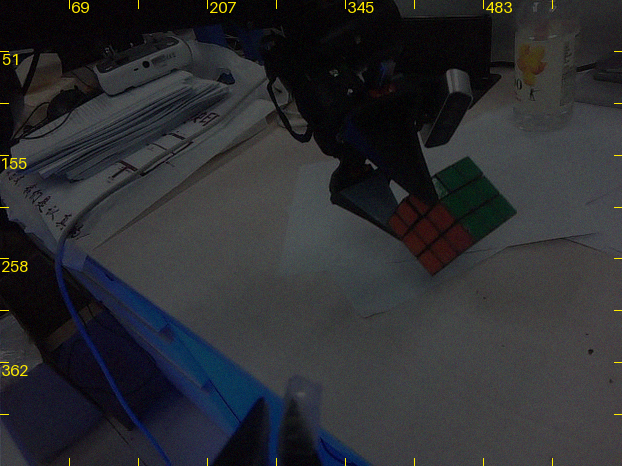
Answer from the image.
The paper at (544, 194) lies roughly 427 millimetres from the fingertips.
